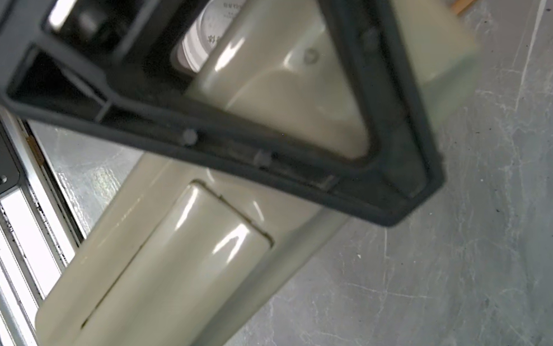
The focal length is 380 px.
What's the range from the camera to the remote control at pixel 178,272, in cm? approx. 8.9cm
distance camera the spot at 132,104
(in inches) approx. 2.3in
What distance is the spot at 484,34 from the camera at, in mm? approx. 381mm
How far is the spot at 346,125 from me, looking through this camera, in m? approx. 0.080m
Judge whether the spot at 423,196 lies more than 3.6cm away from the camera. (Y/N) Y
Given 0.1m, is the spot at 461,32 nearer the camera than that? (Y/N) Y
